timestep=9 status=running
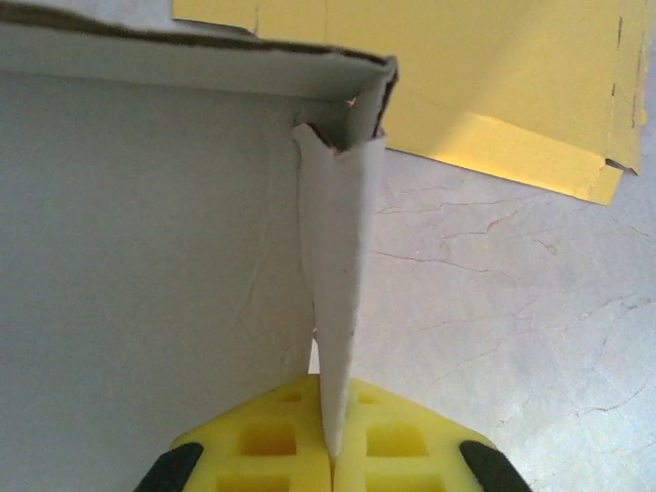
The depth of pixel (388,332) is 18.7 cm.
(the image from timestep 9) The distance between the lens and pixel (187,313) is 10.7 cm.
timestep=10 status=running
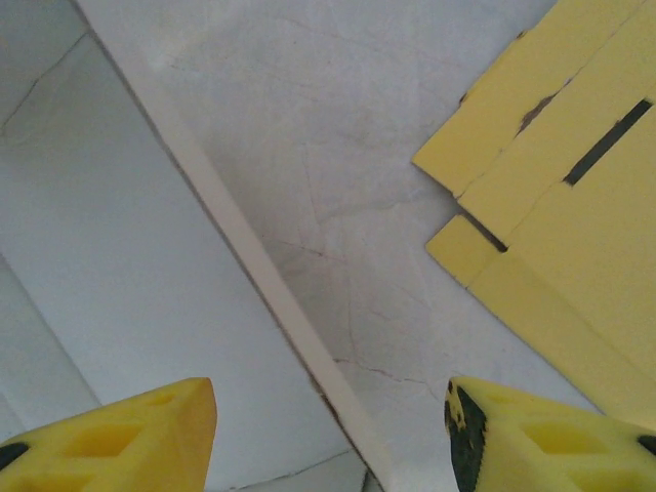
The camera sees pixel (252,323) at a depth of 20.6 cm.
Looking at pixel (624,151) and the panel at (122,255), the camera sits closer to pixel (624,151).
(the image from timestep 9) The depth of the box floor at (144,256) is 10.4 cm.
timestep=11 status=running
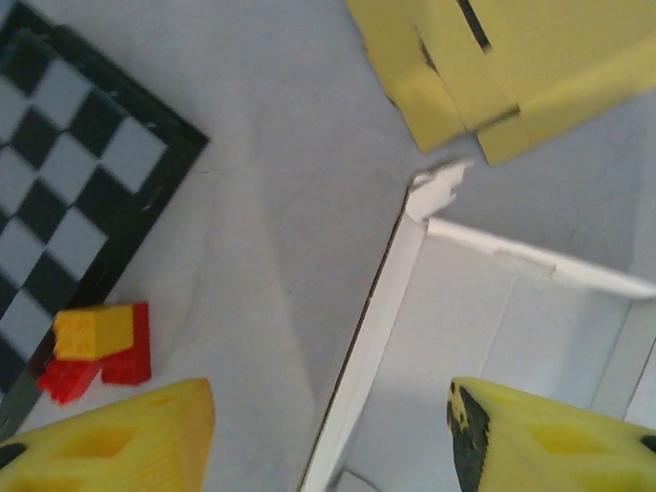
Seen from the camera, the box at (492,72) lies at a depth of 24.9 cm.
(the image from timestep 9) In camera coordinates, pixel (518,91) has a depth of 21.4 cm.
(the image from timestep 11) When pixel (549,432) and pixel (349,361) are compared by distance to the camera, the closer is pixel (549,432).
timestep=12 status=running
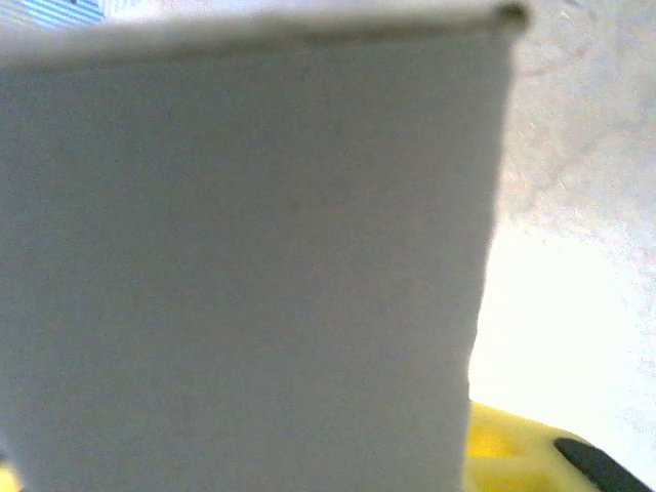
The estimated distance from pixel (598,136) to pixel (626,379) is 8.9 cm.
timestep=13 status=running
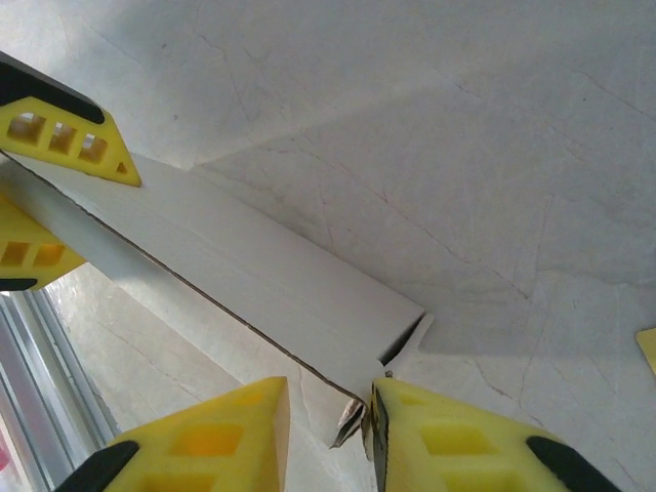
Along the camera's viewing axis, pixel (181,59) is 30.5 cm out.
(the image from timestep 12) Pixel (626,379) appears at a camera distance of 13.2 cm.
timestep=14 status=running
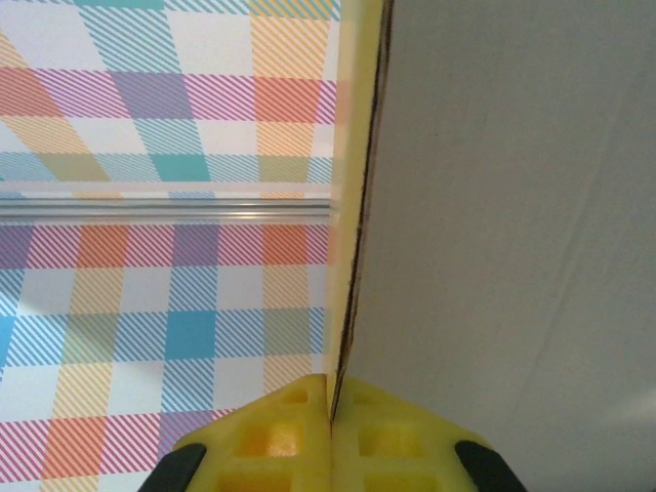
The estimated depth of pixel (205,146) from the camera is 64.0 cm.
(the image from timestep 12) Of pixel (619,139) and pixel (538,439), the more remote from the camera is pixel (619,139).
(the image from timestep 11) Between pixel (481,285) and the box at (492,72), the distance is 13.5 cm.
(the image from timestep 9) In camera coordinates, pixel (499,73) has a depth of 20.8 cm.
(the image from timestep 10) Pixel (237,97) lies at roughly 21.3 cm from the camera.
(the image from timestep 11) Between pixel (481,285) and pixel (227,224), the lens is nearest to pixel (481,285).
